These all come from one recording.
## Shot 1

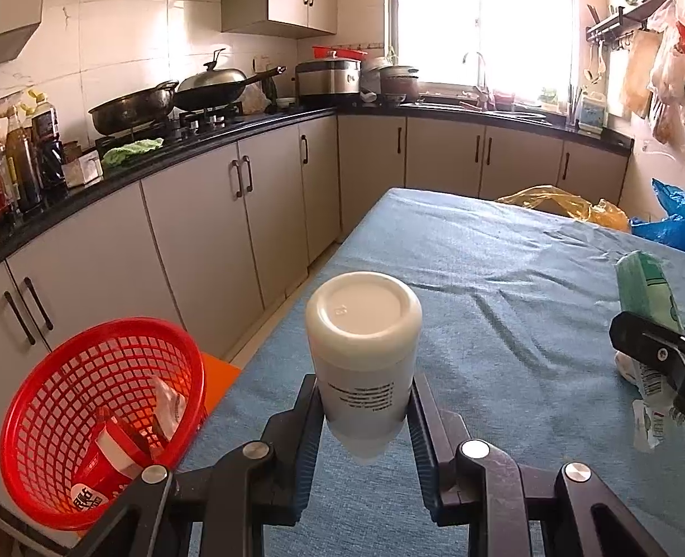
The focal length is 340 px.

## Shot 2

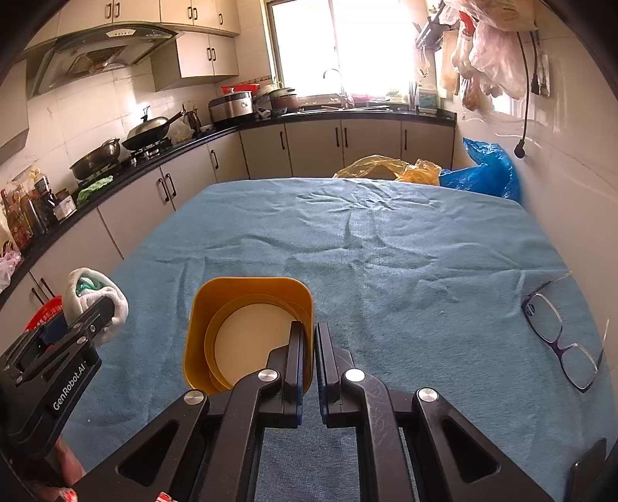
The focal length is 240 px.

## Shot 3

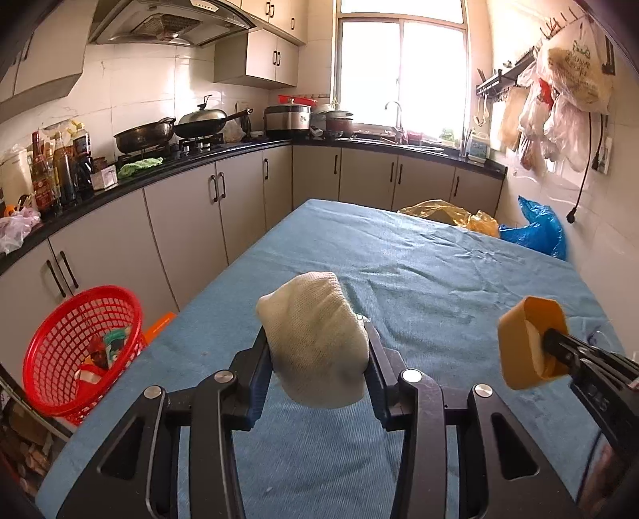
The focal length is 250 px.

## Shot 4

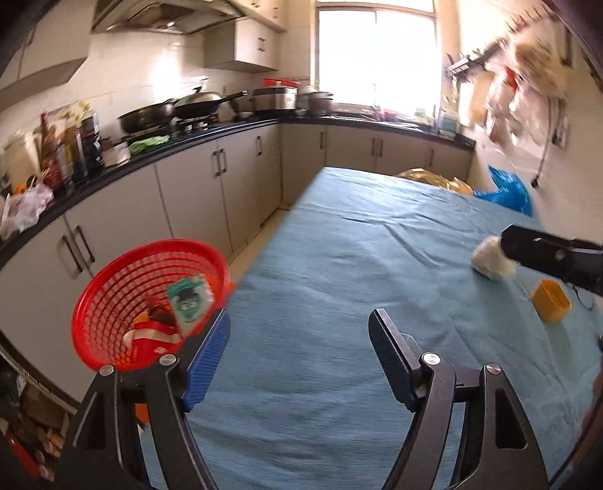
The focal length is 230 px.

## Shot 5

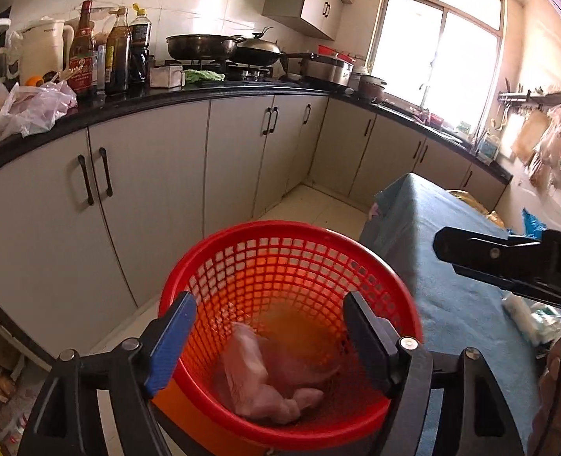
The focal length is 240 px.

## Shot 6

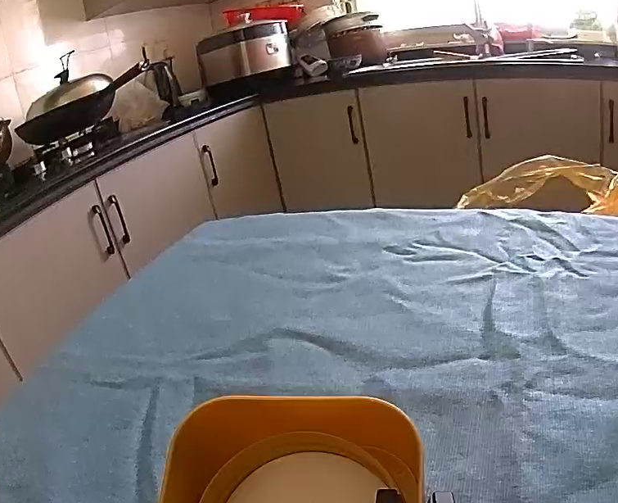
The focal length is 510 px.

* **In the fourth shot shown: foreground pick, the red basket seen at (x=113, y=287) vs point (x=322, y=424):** point (x=322, y=424)
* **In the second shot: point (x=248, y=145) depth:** 1515 mm
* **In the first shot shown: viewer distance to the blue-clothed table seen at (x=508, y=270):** 340 mm
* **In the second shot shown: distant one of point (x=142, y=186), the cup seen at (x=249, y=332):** point (x=142, y=186)
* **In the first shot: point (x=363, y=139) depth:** 1609 mm
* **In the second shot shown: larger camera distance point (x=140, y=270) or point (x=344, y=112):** point (x=344, y=112)
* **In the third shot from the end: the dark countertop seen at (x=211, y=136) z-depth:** 934 mm
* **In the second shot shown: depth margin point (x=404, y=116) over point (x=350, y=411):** 1034 mm
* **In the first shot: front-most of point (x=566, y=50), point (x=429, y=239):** point (x=429, y=239)
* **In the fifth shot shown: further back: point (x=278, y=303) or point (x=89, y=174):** point (x=89, y=174)
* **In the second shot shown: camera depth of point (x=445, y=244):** 255 mm
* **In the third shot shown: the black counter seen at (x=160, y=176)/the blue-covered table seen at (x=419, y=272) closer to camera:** the blue-covered table
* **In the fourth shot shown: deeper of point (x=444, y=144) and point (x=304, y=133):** point (x=304, y=133)
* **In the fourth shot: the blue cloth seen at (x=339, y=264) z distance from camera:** 261 mm
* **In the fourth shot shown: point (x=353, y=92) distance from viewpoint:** 1748 mm
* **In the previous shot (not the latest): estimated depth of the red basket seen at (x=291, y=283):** 259 mm
